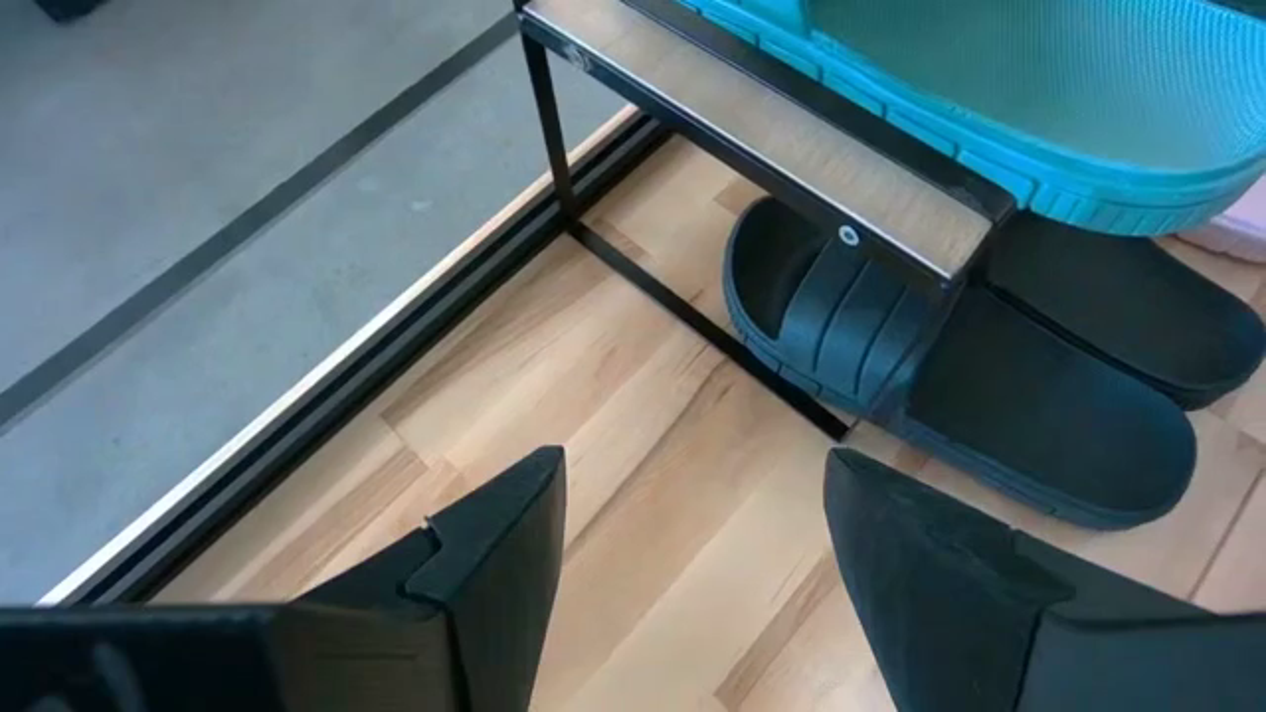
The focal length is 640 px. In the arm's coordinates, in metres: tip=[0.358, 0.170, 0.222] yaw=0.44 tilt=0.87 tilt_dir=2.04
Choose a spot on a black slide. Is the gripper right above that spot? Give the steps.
Black slide: at (1100, 285)
Spot straight below the gripper: (679, 637)
Offset right in the picture ≈ 0.228 m
Offset up in the picture ≈ 0.165 m
Picture right, in the arm's axes = (cos(yaw), sin(yaw)) = (cos(0.44), sin(0.44)) = (0.905, 0.426)
Picture up, in the arm's axes = (-sin(yaw), cos(yaw)) = (-0.426, 0.905)
Move = offset right * picture right + offset up * picture up = 0.228 * (0.905, 0.426) + 0.165 * (-0.426, 0.905) = (0.136, 0.246) m
Target = tip + move = (0.358, 0.170) + (0.136, 0.246) = (0.494, 0.416) m
Distance to move = sqrt(0.136^2 + 0.246^2) = 0.281 m
Lined up (within 0.02 m)? 0.281 >= 0.02, so no
